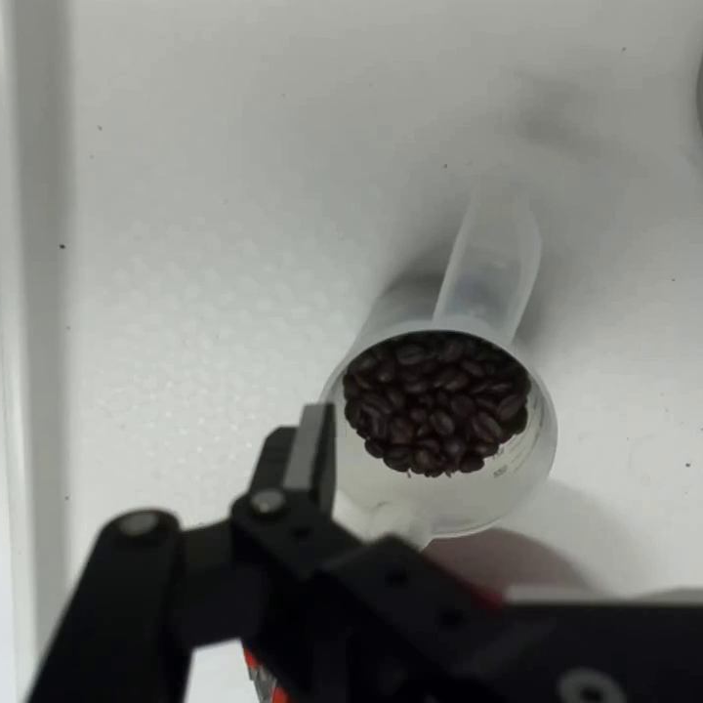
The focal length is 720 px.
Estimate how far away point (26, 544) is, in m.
0.365
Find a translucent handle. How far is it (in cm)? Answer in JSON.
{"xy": [494, 260], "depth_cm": 30.8}
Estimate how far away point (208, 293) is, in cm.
32.6
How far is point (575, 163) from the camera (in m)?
0.291
